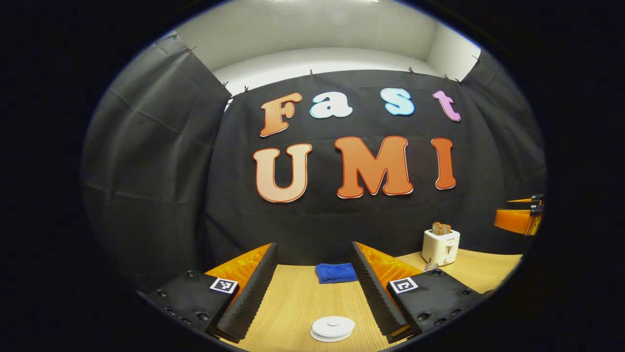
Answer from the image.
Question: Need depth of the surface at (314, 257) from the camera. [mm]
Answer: About 698 millimetres.

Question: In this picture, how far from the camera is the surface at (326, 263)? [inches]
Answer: The camera is 26.9 inches from the surface at (326, 263).

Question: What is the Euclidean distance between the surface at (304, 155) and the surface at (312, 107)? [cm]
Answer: About 36.0 centimetres apart.

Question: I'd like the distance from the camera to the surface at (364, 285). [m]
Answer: Estimated at 0.082 metres.

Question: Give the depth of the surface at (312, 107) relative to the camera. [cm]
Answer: Its depth is about 85.0 centimetres.

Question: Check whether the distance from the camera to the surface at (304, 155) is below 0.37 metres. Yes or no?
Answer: no

